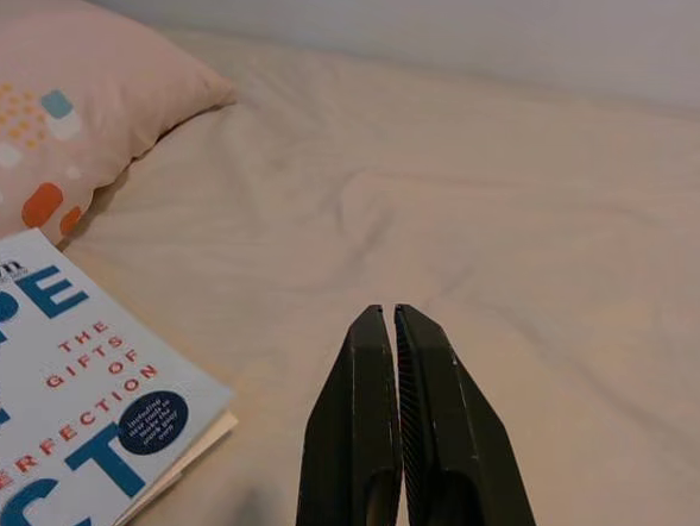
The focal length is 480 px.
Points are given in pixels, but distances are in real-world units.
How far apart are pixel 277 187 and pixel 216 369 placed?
0.775 feet

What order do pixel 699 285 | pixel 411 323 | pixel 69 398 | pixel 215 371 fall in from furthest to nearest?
pixel 699 285 → pixel 215 371 → pixel 69 398 → pixel 411 323

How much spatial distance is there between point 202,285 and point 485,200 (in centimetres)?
29.3

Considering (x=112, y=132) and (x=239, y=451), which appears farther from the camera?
(x=112, y=132)

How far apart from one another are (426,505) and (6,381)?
0.246 m

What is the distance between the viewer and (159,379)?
250 mm

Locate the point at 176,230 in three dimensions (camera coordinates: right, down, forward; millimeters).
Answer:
(-150, -28, 414)

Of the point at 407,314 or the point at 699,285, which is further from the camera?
the point at 699,285

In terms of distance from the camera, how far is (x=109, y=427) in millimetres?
226

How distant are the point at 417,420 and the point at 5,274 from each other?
0.309 m

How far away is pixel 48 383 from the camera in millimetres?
239

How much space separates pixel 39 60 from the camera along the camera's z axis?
401 millimetres

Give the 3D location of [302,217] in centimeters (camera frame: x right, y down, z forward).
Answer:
(-4.4, -4.2, 44.3)

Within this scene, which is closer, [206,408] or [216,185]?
[206,408]

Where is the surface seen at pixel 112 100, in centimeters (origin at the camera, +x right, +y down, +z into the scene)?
(-22.1, -15.1, 44.3)

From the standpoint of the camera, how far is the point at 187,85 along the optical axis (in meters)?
0.562

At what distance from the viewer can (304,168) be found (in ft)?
1.688

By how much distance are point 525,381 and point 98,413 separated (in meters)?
0.249

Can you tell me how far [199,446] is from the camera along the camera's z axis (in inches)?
9.30

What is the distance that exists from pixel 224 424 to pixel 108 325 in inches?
3.50

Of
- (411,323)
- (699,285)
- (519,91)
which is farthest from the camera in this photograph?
(519,91)

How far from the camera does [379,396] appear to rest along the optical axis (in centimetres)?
7.5

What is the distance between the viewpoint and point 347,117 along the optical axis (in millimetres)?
630
